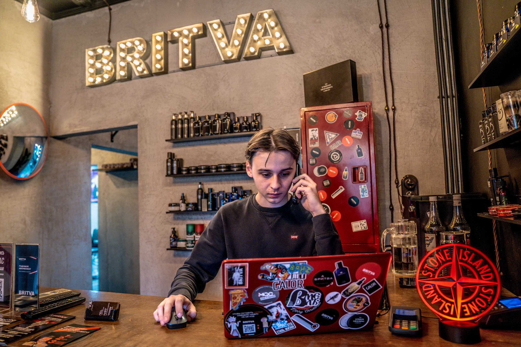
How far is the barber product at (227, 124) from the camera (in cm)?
238.4
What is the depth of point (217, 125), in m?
2.392
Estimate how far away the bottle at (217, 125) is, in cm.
240.9
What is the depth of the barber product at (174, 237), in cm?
248.5
